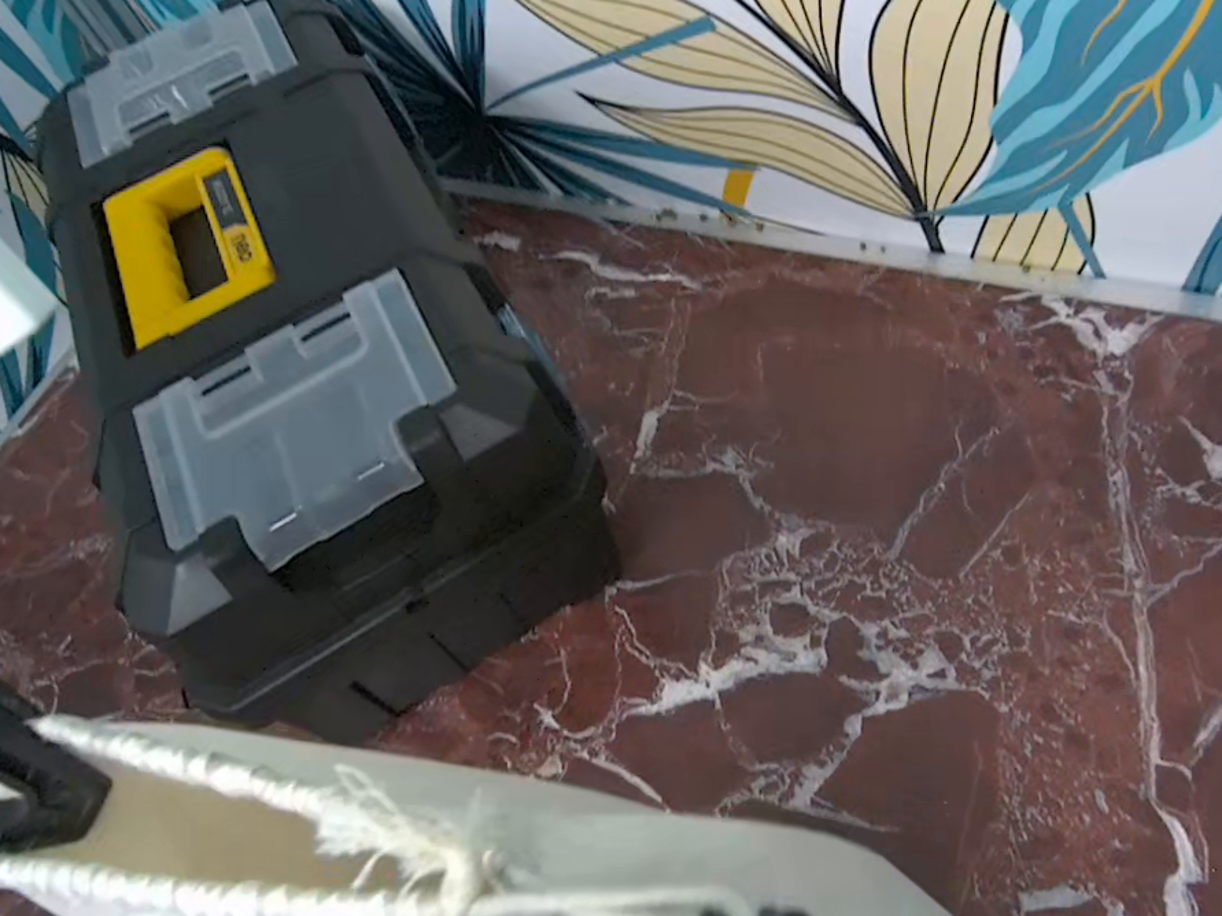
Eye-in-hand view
Determine the length of the black toolbox seen at [346, 464]. Answer in inches. Roughly is fine. Number only.
16
